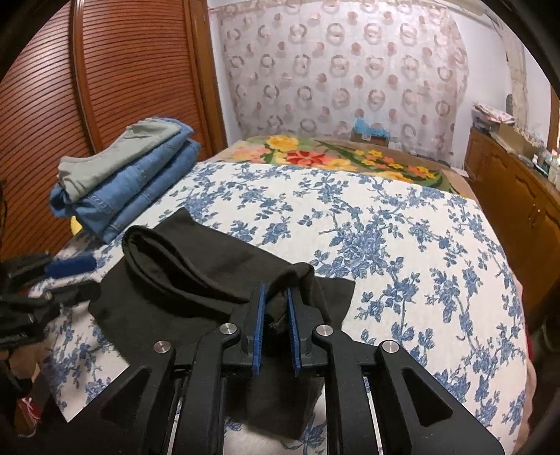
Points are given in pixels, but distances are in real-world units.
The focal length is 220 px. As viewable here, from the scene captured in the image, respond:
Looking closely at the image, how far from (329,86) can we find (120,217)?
6.250 feet

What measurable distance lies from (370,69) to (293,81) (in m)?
0.702

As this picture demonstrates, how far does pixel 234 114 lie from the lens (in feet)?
6.579

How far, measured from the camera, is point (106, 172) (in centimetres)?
23.5

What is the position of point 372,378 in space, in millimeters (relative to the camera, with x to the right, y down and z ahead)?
(35, 53, 58)

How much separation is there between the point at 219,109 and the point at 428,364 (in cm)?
237.0

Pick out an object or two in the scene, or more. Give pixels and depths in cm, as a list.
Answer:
- black pants [196, 280]: 13.9 cm
- blue-flowered bedspread [403, 245]: 20.0 cm

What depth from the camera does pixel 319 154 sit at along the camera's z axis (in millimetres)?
1092

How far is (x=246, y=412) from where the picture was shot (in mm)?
90

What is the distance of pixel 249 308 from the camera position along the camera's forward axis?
91mm

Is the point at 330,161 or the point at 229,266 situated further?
the point at 330,161

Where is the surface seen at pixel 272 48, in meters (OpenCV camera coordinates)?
(-0.012, -1.654, 1.423)

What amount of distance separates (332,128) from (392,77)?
30.36 inches

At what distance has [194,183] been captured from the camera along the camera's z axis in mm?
351

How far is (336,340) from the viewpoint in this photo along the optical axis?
0.228ft

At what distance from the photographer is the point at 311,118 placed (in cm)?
178.3

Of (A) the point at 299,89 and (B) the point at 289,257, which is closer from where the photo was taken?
(B) the point at 289,257

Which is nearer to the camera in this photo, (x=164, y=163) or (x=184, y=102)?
(x=164, y=163)
